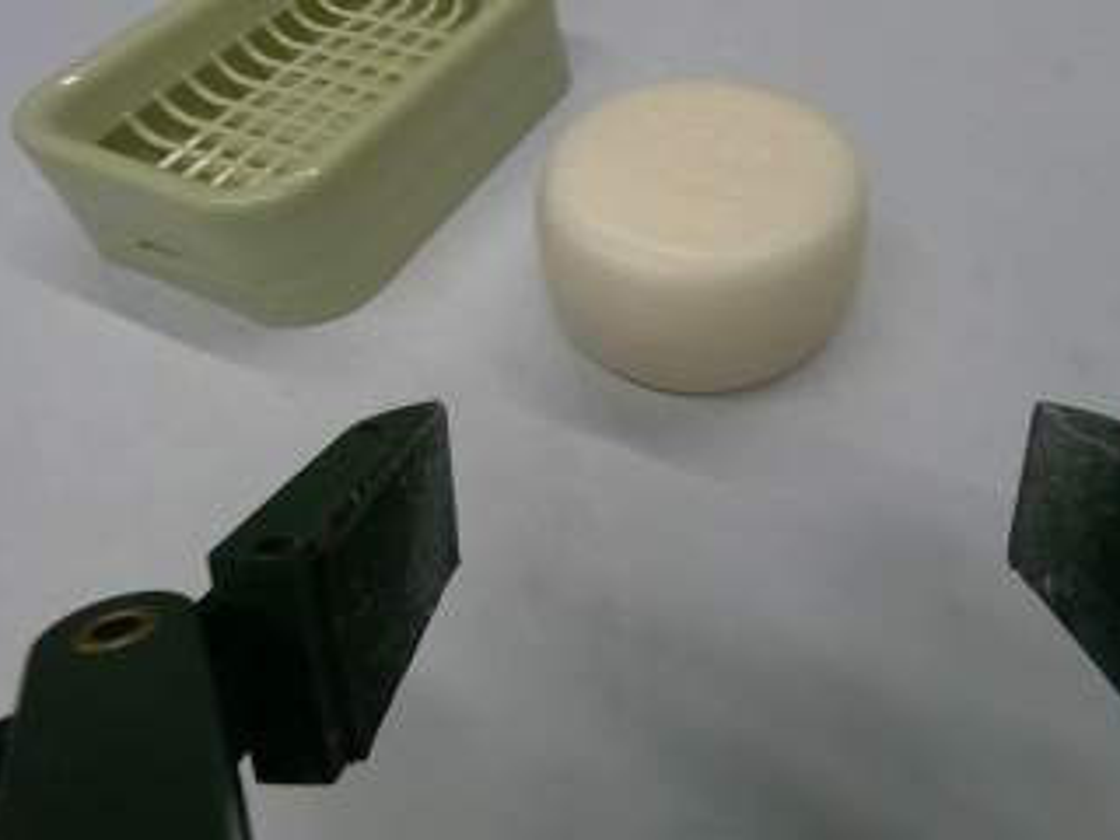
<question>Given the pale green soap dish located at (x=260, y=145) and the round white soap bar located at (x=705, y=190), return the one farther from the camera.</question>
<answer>It's the pale green soap dish.</answer>
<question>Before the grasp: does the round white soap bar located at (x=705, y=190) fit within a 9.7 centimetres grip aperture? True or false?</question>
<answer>true</answer>
